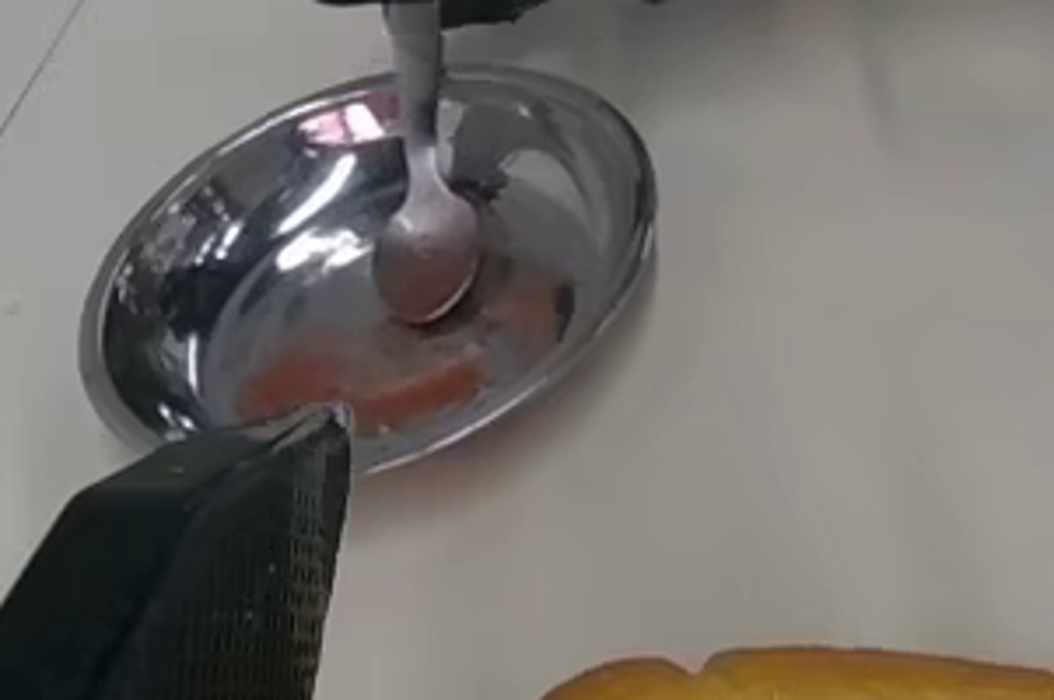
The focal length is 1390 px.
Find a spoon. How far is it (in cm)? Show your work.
Position in the image: (418, 197)
Opposite edges: (427, 1), (427, 323)
Span in pixels = 323 - 1 = 322 px
Physical span: about 8.2 cm
Depth = focal length * physical span / span in pixels = 1390 * 8.2 / 322 = 35.4 cm
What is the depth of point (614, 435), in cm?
30.0
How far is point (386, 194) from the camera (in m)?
0.363
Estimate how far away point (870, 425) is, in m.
0.289
